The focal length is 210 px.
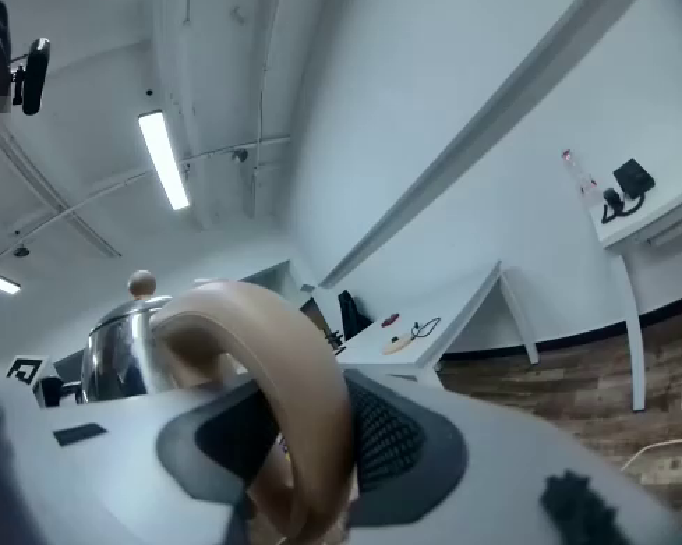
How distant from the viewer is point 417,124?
113.2 centimetres

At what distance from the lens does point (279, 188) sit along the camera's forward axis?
3148 millimetres

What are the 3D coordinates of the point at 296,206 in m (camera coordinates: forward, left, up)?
(2.943, 0.645, 0.967)

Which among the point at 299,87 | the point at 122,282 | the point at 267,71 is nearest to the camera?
the point at 267,71

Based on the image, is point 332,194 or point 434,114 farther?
point 332,194

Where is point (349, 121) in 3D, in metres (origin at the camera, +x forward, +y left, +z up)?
(1.527, -0.098, 1.254)

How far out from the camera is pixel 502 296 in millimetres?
1284

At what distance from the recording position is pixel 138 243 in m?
2.587

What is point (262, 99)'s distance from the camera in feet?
5.186

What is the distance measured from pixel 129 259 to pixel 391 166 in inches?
158.48

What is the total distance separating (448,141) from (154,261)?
4.035 m

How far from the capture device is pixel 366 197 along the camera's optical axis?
5.862ft

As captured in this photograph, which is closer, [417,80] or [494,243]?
[417,80]

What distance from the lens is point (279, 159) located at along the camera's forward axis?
253.8 centimetres

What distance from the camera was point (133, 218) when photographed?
7.010 feet

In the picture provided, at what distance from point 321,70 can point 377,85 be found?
2.316 ft

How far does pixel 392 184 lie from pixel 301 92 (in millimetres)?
1467
